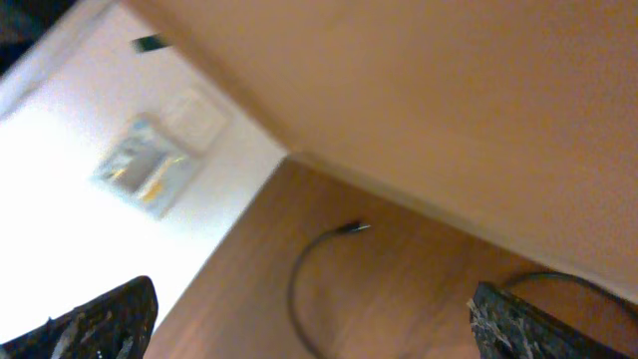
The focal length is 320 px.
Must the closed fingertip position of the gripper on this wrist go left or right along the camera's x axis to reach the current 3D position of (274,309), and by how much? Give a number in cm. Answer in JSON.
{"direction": "left", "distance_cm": 6.2}

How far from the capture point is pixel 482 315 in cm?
8.9

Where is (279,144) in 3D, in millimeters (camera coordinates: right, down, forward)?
(-75, -71, 667)

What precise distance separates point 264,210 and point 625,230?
50.5 centimetres

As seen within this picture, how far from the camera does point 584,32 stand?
0.13 m

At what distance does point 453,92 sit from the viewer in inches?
8.24

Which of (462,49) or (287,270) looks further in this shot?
(287,270)

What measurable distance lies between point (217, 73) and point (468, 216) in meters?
0.43

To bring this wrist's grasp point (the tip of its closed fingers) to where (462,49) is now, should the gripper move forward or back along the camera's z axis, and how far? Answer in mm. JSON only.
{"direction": "forward", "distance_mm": 80}

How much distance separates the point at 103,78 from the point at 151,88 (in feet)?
0.20

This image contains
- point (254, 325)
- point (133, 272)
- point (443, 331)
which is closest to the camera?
point (443, 331)

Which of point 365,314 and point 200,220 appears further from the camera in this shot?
point 200,220

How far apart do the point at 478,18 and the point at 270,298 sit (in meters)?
0.46

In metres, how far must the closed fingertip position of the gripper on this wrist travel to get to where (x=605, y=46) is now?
0.15

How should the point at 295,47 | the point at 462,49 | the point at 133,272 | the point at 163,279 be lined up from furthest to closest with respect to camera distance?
the point at 163,279 → the point at 133,272 → the point at 295,47 → the point at 462,49

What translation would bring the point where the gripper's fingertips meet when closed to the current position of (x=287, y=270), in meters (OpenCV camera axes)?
(-0.045, 0.110, 0.415)

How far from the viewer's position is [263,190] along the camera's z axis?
65.1cm

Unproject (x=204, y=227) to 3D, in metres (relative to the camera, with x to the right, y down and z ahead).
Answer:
(-0.211, 0.093, 0.613)

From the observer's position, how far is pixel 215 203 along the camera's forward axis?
2.015 feet

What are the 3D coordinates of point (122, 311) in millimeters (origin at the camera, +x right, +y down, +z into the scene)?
(-47, 32, 78)

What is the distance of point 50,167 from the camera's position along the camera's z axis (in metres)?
0.44

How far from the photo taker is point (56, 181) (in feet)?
1.46

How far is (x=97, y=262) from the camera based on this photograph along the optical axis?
50.9 centimetres

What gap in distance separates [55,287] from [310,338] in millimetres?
391

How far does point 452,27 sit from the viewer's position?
0.547 ft

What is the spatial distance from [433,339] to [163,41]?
1.764 ft
